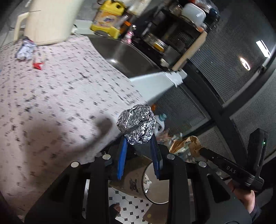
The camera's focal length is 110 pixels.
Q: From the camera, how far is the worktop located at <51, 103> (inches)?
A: 5.9
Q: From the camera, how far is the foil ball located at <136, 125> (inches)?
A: 4.4
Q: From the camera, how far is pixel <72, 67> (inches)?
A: 8.9
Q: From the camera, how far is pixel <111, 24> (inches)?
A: 18.4
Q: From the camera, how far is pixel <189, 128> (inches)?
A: 33.7
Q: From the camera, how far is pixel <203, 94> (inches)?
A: 26.4
